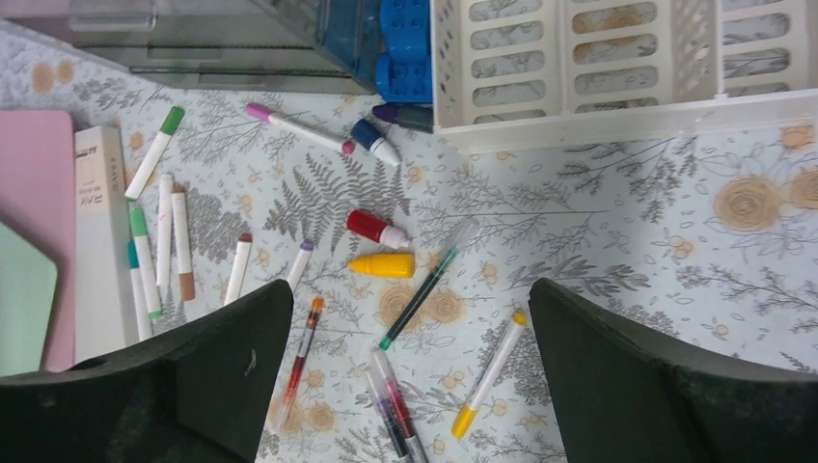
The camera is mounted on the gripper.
<question>Figure out the distance from the fingertips to the green pen at 464,231. Give it in inches.</question>
<answer>8.5 inches</answer>
<question>Along the viewing direction, how far away is the small yellow bottle, in inches?</question>
<answer>14.4 inches</answer>
<question>To grab the small yellow bottle, do I steer left or right?</question>
<answer>left</answer>
